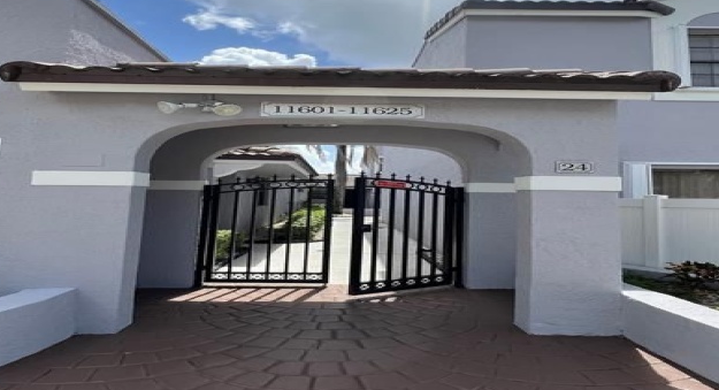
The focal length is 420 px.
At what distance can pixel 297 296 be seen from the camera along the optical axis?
721cm

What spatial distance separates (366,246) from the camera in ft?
48.6

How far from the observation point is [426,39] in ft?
40.3

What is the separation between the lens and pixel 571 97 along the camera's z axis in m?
5.15

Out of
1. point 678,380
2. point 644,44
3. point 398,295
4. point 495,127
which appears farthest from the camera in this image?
point 644,44

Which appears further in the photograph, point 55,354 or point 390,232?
point 390,232

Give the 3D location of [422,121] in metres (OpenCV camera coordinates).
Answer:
(0.77, -0.93, 5.30)

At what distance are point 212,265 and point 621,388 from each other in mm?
6398

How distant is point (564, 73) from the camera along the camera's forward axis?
508cm

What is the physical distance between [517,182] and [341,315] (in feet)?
9.99

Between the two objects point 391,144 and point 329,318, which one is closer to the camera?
point 329,318

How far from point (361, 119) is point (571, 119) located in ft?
8.49

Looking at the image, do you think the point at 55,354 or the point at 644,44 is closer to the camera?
the point at 55,354

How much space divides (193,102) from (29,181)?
7.33ft

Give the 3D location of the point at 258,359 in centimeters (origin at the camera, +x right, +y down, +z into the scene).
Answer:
(-108, 172, 443)

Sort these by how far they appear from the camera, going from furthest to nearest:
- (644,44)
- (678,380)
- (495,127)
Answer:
1. (644,44)
2. (495,127)
3. (678,380)

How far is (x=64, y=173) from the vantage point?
16.1 feet

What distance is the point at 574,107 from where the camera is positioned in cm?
539

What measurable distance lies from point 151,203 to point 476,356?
5.85 m

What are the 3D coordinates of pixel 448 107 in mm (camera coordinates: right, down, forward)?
(1077, -1091, 5277)

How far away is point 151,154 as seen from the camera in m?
5.41

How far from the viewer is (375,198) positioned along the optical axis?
8748mm

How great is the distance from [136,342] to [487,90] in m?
4.99
